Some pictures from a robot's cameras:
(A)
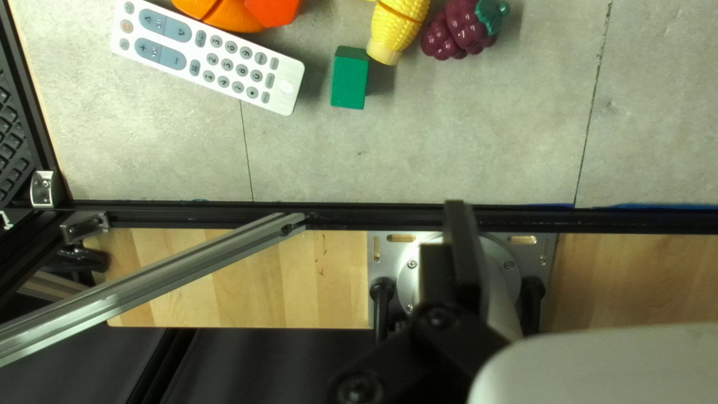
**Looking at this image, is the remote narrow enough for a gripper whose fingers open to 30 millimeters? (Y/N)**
N

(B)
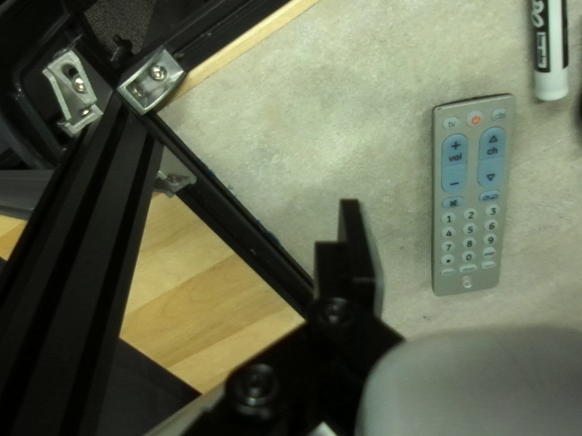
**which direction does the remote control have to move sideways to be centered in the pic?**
Left

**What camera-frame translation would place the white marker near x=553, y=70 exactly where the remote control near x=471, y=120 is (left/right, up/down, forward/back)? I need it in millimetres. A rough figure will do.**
42 millimeters to the left, 26 millimeters down, 12 millimeters forward

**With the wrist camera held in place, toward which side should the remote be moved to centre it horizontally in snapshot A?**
Right

